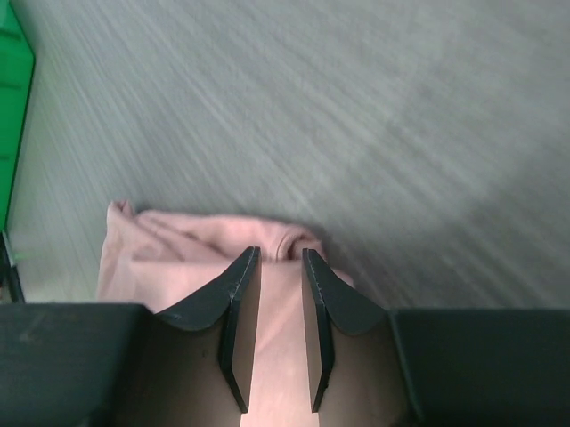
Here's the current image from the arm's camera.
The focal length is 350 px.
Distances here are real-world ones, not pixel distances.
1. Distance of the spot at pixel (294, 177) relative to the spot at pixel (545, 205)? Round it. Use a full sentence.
Measured in 3D, the distance from the spot at pixel (545, 205) to the spot at pixel (294, 177) is 0.10 m.
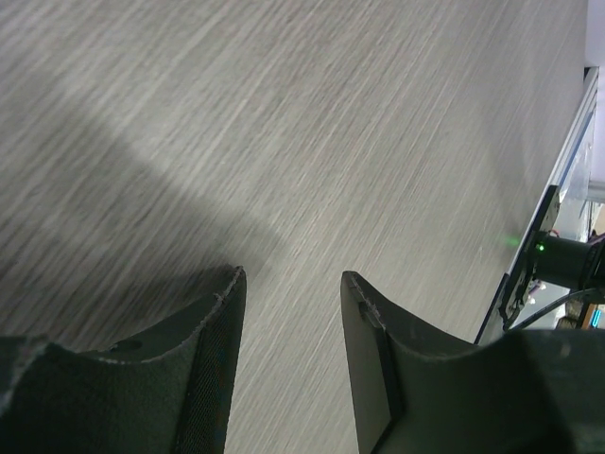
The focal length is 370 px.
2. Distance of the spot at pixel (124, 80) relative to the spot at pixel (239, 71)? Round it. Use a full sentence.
Measured in 3D, the distance from the spot at pixel (239, 71) to the spot at pixel (124, 80) is 0.04 m.
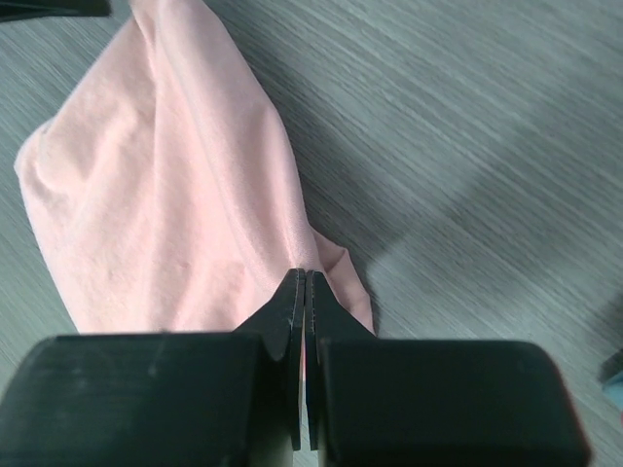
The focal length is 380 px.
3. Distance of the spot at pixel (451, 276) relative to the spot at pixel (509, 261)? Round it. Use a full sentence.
Measured in 3D, the distance from the spot at pixel (509, 261) to the spot at pixel (451, 276) is 0.03 m.
